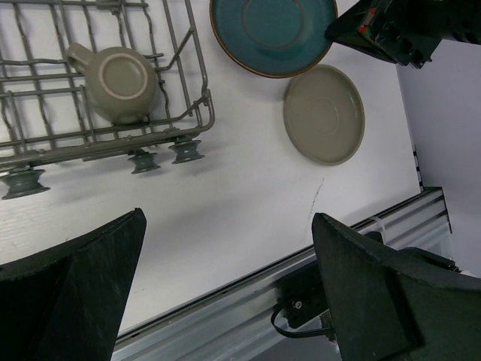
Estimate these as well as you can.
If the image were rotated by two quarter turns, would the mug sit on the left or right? Right.
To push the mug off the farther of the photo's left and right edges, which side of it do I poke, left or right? Left.
